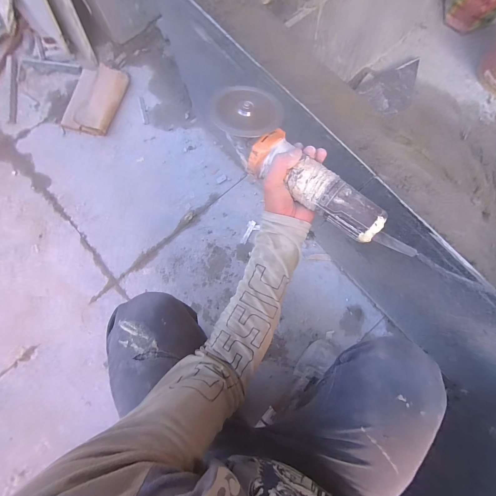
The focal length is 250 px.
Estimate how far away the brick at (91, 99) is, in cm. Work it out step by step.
Edges: (108, 66), (80, 131)
Physical size ≈ 23.4 cm
Size in pixels = √((108 - 80)² + (131 - 66)²) = 71 px
Distance from the camera = focal length · physical size / size in pixels = 250 · 23.4 / 71 = 82.4 cm
